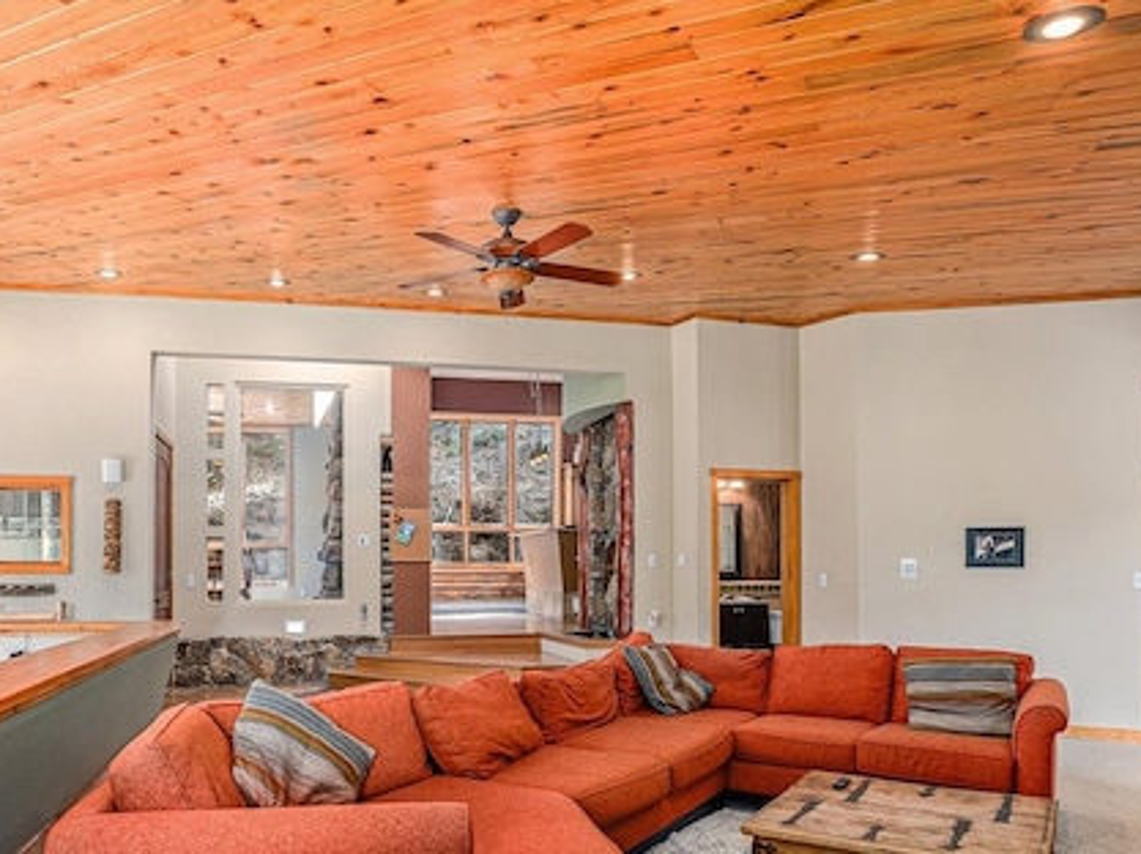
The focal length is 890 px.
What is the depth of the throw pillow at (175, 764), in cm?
239.1
